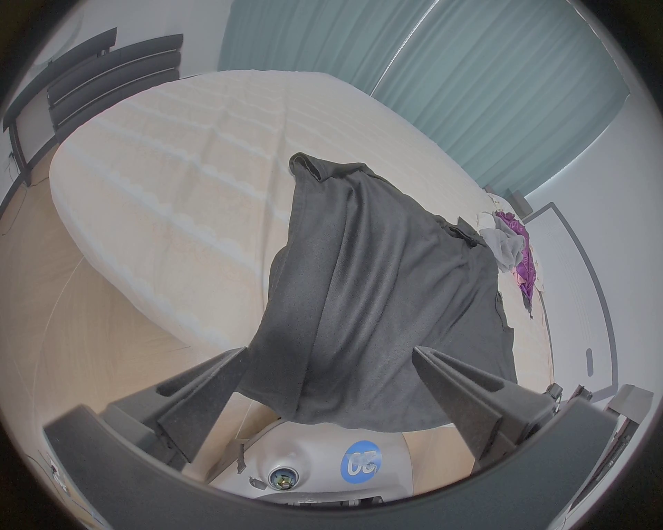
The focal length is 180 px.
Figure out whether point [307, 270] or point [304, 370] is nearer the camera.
point [304, 370]

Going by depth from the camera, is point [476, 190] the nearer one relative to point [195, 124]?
No

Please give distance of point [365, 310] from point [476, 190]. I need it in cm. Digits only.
122.9

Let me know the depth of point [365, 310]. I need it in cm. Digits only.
17.9

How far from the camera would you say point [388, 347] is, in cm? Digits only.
17.0

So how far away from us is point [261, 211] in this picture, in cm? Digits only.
18.6

